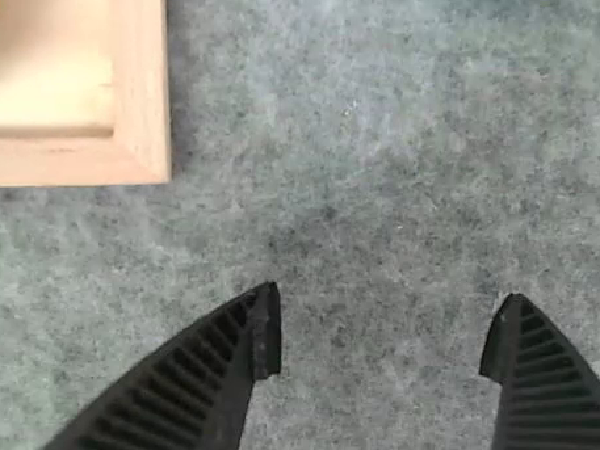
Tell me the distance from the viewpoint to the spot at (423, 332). 14 cm
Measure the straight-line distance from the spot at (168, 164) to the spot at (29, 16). 4 cm
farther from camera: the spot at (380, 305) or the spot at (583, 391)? the spot at (380, 305)
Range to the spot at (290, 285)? 14 cm
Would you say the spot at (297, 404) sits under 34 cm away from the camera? yes
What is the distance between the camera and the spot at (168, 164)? 12 cm
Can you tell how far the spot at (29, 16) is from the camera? 12 cm
